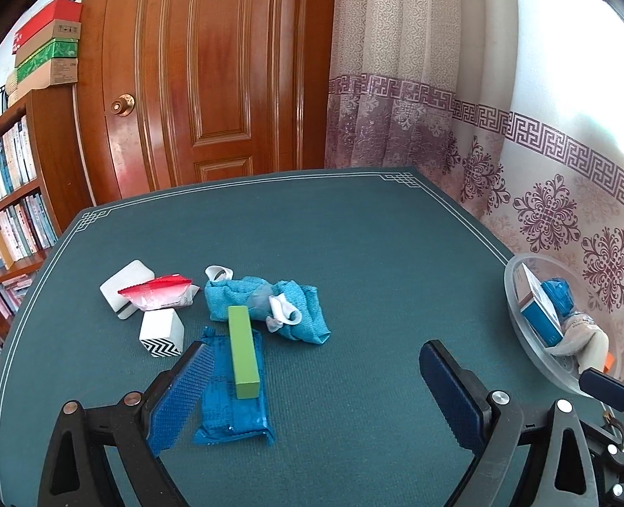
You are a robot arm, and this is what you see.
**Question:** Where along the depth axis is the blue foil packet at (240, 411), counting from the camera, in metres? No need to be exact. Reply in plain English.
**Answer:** The depth of the blue foil packet at (240, 411) is 0.14 metres.

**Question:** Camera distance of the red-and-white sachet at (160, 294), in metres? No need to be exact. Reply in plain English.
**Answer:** The distance from the camera to the red-and-white sachet at (160, 294) is 0.19 metres.

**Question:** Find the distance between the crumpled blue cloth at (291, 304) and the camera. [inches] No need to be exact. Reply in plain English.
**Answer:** The crumpled blue cloth at (291, 304) appears at a camera distance of 7 inches.

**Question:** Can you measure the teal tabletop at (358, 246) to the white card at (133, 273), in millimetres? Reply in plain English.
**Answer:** The straight-line distance between the teal tabletop at (358, 246) and the white card at (133, 273) is 267 millimetres.

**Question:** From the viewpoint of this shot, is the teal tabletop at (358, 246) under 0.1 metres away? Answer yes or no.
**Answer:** No.

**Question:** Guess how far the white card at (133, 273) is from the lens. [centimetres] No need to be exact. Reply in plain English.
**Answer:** The white card at (133, 273) lies at roughly 23 centimetres from the camera.

